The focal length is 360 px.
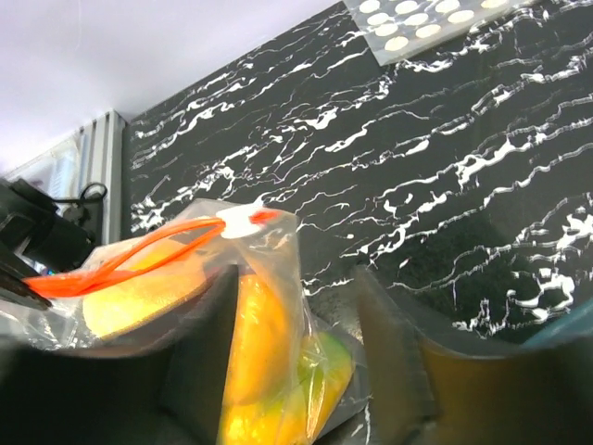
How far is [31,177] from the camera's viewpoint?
0.650 meters

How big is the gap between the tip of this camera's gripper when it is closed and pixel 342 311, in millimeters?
186

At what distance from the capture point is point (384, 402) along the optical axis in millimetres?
104

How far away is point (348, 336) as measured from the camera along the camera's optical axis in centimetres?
30.9

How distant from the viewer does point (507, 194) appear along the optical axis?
321 millimetres

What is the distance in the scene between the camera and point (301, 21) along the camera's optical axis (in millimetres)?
589

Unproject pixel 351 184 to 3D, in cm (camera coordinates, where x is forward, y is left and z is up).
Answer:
(38.8, -5.5, 4.4)

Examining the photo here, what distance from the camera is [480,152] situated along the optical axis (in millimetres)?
351

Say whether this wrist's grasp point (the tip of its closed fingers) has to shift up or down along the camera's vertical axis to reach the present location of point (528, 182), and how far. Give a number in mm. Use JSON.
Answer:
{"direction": "up", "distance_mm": 59}

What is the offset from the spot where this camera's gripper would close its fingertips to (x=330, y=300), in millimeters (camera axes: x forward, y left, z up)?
(182, -29, -48)

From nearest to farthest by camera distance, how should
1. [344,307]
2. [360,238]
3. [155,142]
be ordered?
1. [344,307]
2. [360,238]
3. [155,142]

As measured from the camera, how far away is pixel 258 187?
1.426 feet

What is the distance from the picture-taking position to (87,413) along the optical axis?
0.050 metres

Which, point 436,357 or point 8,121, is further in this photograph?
point 8,121

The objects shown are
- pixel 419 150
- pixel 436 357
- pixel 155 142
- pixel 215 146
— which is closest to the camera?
pixel 436 357

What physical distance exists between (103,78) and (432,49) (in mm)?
527

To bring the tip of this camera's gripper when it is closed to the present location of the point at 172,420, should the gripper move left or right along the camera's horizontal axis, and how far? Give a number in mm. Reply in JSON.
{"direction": "left", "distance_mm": 24}

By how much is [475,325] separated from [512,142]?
184mm

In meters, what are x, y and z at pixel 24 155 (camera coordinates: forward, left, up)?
(0.677, 0.521, 0.134)

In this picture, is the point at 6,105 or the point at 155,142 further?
the point at 6,105

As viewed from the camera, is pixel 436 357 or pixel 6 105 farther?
pixel 6 105

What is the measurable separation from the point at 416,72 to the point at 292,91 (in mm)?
166

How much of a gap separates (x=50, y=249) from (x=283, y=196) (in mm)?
286

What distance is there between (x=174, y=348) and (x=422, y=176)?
0.332 metres

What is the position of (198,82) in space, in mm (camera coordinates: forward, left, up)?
(611, 172, 244)

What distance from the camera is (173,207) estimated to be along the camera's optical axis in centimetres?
47.3

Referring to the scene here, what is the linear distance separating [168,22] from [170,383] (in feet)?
2.109
